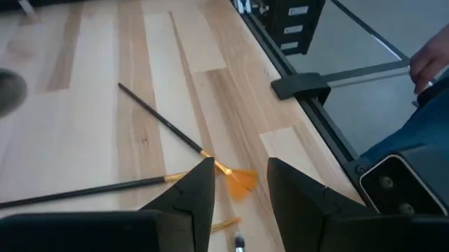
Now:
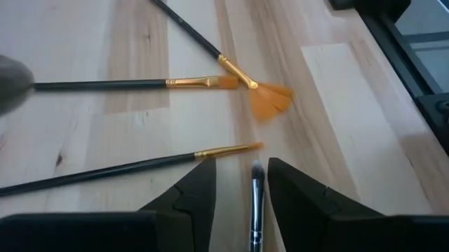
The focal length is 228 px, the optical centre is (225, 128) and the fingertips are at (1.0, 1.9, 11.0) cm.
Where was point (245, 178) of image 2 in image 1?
[230, 247]
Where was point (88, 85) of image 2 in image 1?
[105, 187]
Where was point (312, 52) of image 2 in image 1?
[267, 137]
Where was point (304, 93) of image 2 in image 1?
[266, 173]
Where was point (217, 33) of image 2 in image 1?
[198, 132]
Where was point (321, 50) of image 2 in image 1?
[274, 135]
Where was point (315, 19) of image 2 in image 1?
[268, 110]
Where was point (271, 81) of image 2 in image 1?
[241, 166]
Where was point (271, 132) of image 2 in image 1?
[245, 208]
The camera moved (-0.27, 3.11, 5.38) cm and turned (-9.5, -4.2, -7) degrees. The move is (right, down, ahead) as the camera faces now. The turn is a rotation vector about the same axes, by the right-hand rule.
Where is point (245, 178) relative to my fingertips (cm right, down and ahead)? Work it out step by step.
Same point in image 1: (230, 247)
Lens distortion: small, but the point shifts too little to triangulate reliably
Depth ≈ 11.1 cm
Right of the camera = (x - centre x) · depth / focal length = (245 - 225) · 11.1 / 228 = 1.0 cm
Down from the camera = (y - centre y) · depth / focal length = (178 - 128) · 11.1 / 228 = 2.4 cm
From the fingertips = (right, down, depth) - fingertips = (1.0, 2.4, 11.1) - (1.0, 1.9, 11.0) = (0.0, 0.5, 0.1) cm
Is that point where the fingertips would close? yes
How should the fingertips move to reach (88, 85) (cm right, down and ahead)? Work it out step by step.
Same point in image 1: (105, 187)
Lens distortion: small
With the camera's turn undone = (105, 187) rotated by (9.5, 4.2, 7) degrees = (124, 134)
Shift in y = 134 - 85 = 49 px
Pixels from centre = 134 - 128 = 6 px
Depth = (focal length · move down - pixels from centre · move ahead) / shift = (228 · 3.11 - 6 · 5.38) / 49 = (709.08 - 32.28) / 49 = 676.8 / 49 = 13.8 cm
Right of the camera = (x - centre x) · depth / focal length = (88 - 225) · 13.8 / 228 = -8.3 cm
Down from the camera = (y - centre y) · depth / focal length = (85 - 128) · 13.8 / 228 = -2.6 cm
From the fingertips = (right, down, depth) - fingertips = (-8.3, -2.6, 13.8) - (1.0, 1.9, 11.0) = (-9.3, -4.5, 2.8) cm
Is that point where the fingertips would close? no
